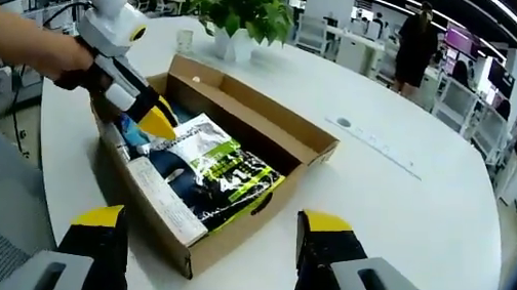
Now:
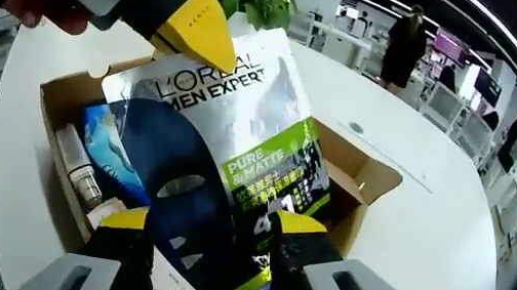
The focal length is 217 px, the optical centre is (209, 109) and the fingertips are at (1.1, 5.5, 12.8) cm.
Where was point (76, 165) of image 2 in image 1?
[117, 144]
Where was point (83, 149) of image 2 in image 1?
[121, 136]
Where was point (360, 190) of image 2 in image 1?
[312, 155]
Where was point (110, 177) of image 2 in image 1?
[137, 152]
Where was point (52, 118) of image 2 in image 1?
[98, 117]
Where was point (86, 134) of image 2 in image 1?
[123, 127]
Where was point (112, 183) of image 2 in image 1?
[139, 154]
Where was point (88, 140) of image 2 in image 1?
[125, 131]
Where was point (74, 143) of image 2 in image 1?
[115, 133]
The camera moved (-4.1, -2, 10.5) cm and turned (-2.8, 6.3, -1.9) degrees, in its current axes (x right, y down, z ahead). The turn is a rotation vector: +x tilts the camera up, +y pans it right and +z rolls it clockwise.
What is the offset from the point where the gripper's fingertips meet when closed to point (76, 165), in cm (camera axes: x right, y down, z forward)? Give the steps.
Match in image 1: (117, 144)
Lens distortion: too large to triangulate
Estimated depth ≈ 18.0 cm
Right of the camera ≈ -13.1 cm
Down from the camera ≈ 5.6 cm
From the fingertips = (right, down, depth) − fingertips = (-13.1, 5.6, 18.0) − (1.1, 5.5, 12.8) = (-14.2, 0.1, 5.2) cm
Between the fingers? no
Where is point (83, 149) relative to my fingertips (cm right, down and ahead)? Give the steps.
Match in image 1: (121, 136)
Lens distortion: too large to triangulate
Estimated depth ≈ 20.5 cm
Right of the camera ≈ -13.7 cm
Down from the camera ≈ 4.4 cm
From the fingertips = (right, down, depth) − fingertips = (-13.7, 4.4, 20.5) − (1.1, 5.5, 12.8) = (-14.8, -1.1, 7.7) cm
Between the fingers? no
